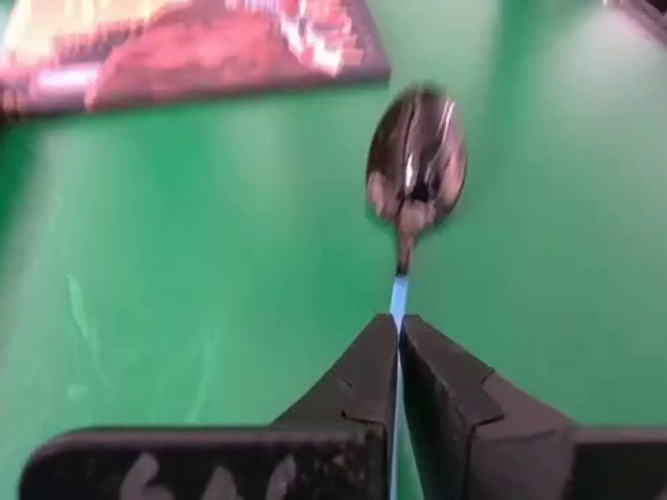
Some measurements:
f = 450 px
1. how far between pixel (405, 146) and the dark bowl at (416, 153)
Around 0.5 centimeters, point to point.
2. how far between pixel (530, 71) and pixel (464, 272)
Around 15.1 centimeters, point to point.
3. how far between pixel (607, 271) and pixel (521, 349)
Around 5.3 centimeters, point to point.
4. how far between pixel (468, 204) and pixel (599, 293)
Around 6.3 centimeters, point to point.
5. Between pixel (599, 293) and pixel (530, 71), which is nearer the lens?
Pixel (599, 293) is closest.
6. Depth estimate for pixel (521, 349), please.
Estimated at 15.6 centimeters.
